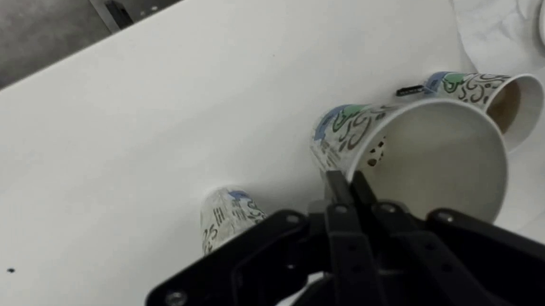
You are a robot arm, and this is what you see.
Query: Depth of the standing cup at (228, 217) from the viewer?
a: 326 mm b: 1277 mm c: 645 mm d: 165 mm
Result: a
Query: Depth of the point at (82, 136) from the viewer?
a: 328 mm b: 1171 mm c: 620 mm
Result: a
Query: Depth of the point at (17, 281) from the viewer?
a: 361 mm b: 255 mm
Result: a
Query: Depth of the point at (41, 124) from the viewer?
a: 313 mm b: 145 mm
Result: a
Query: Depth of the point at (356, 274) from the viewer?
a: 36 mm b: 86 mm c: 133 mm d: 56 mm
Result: b
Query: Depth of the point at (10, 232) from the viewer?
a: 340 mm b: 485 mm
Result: a
